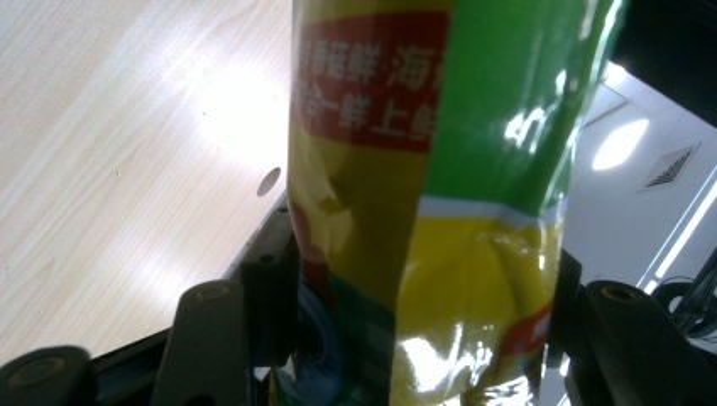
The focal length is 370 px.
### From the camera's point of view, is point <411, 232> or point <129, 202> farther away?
Point <129, 202> is further.

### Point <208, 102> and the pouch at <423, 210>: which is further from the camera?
I'd go with point <208, 102>.

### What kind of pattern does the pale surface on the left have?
It has a light wood-grain pattern with fine streaks.

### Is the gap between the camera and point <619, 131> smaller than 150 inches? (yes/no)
yes

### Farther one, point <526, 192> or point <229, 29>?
Point <229, 29> sits farther back.

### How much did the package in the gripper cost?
The photo doesn't show a price, so I can't tell what it cost.

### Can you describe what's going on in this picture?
A shiny yellow and green plastic package is held up close to the camera, between the dark jaws of a gripper. On the left is a pale wood-look surface with a small hole in it, and on the right a white ceiling with bright lights and a vent can be seen.

